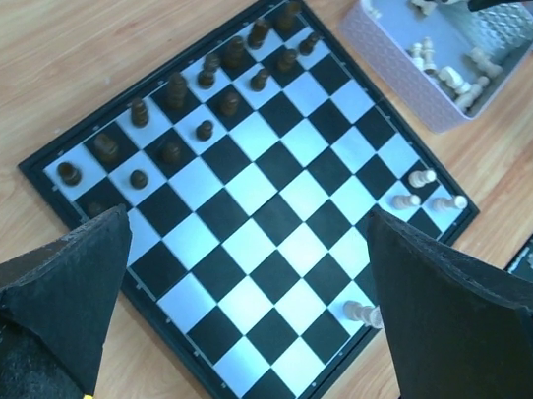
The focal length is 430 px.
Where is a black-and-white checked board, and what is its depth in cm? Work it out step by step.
Position in the image: (249, 266)
Edges: (151, 73), (372, 335)
Apparent size = √((372 − 151)² + (335 − 73)²) = 343 px
Actual size ≈ 31.3 cm
Depth = focal length × actual size / apparent size = 430 × 31.3 / 343 = 39.2 cm
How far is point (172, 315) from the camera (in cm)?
35.0
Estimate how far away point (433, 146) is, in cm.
47.2
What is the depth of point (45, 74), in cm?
38.4
